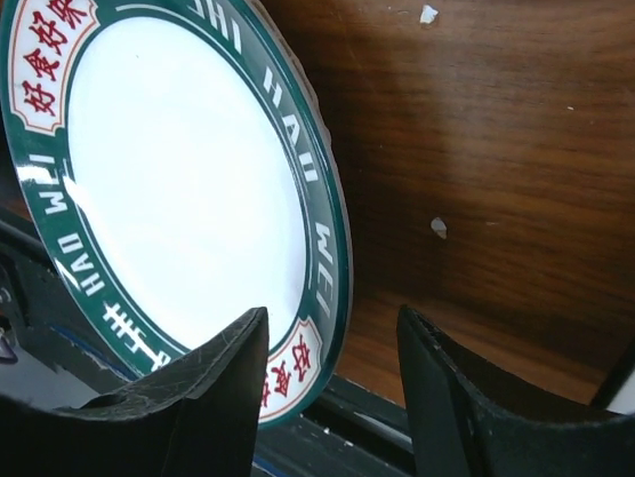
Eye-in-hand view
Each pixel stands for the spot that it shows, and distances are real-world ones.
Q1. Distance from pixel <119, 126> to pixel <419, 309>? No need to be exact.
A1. 15 cm

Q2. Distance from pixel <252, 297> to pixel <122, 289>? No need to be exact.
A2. 9 cm

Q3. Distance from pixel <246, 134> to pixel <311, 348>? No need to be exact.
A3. 8 cm

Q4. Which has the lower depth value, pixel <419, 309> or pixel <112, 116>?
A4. Pixel <419, 309>

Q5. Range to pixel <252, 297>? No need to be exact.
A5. 19 cm

